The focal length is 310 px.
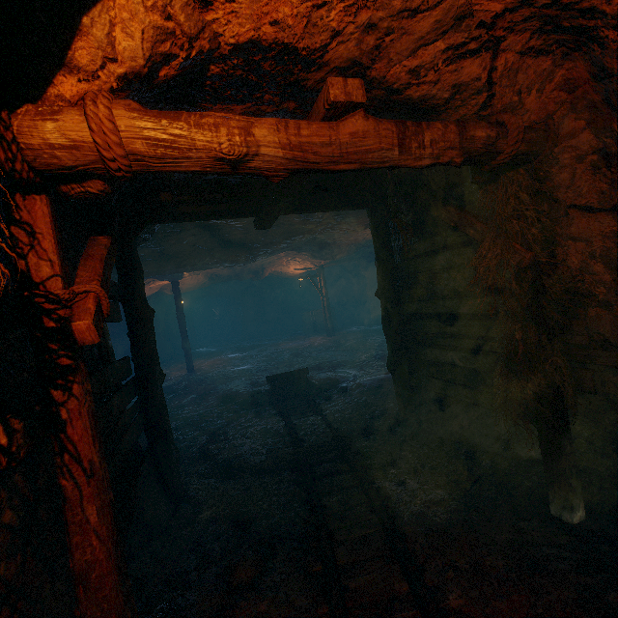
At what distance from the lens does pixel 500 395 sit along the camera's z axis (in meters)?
3.59

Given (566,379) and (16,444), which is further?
(566,379)

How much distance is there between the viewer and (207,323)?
115 ft

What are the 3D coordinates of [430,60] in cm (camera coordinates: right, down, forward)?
(98, -202, 251)

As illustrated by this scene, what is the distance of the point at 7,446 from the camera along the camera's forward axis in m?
1.53

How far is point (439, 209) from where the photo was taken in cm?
394

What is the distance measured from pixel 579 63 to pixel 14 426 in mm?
4527

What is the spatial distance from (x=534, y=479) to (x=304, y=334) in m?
20.3

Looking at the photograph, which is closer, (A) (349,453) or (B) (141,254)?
(A) (349,453)

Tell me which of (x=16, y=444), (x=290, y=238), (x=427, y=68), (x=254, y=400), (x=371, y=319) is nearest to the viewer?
(x=16, y=444)

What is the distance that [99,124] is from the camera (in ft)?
5.43

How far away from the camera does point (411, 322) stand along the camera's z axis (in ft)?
18.7

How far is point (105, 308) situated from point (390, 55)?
9.43 feet

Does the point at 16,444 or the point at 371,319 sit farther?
the point at 371,319

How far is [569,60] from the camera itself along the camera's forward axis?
2498 mm

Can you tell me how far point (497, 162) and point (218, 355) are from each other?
62.5 feet

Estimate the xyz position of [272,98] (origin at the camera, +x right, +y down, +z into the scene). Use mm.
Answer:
(-307, -1779, 2617)

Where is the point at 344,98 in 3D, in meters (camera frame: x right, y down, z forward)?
(0.25, -1.46, 2.15)

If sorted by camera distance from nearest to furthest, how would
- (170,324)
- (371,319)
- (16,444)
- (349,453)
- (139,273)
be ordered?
(16,444), (139,273), (349,453), (371,319), (170,324)

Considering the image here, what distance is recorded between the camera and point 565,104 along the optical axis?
270 cm

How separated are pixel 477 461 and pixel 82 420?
16.0 ft

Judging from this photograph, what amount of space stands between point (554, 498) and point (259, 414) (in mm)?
5877

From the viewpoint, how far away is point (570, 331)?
316 cm
